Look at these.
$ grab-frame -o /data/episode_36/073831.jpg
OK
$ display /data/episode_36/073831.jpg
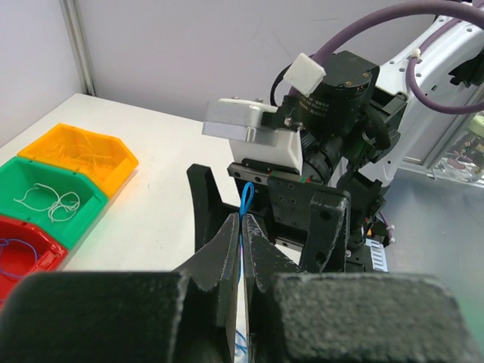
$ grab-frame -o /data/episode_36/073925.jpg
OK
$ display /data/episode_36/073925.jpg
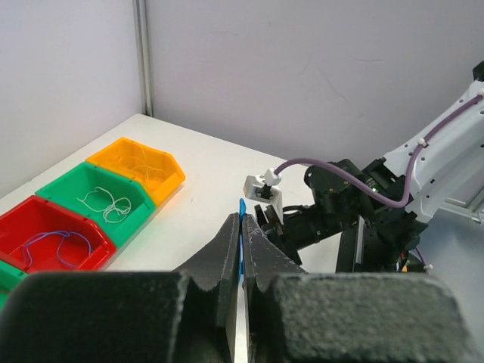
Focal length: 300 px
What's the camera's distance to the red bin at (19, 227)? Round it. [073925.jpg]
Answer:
20 in
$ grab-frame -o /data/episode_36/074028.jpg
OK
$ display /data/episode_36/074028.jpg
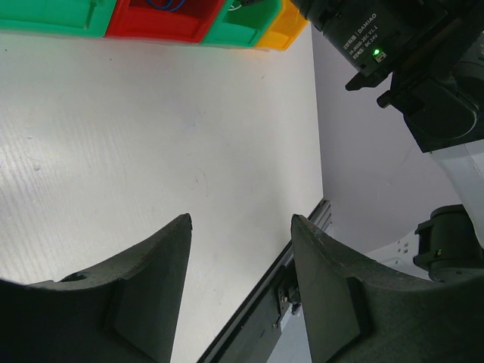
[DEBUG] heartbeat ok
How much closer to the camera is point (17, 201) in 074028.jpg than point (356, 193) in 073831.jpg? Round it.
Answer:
13 in
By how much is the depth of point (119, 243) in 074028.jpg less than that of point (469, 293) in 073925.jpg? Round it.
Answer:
12 in
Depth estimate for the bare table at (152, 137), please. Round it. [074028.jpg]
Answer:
12 in
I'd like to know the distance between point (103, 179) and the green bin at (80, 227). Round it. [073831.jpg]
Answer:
6 in
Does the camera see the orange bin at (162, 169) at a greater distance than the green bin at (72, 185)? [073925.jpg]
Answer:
yes
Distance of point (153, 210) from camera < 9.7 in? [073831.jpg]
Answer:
no
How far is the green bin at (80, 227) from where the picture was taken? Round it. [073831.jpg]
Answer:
20 in
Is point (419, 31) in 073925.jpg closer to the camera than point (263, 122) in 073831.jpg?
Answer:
no
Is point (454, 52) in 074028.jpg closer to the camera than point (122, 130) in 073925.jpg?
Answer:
yes
